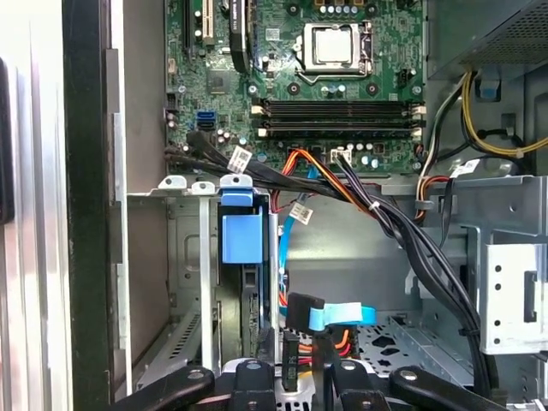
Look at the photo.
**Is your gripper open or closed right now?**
It looks open.

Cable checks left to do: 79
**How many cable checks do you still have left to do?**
I have 79 cable checks left to do.

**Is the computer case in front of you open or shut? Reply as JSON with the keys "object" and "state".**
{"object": "computer case", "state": "open"}

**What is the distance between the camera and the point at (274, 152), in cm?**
Looks like 32.1 cm.

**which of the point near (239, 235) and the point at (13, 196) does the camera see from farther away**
The point at (13, 196) lies farther out.

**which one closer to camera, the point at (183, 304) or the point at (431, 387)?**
It looks like the point at (431, 387) is nearer.

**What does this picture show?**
It shows the inside of a metal computer case, with a green circuit board at the top, bundles of cables, a bright blue plastic part in the middle and black gripper parts along the bottom edge.

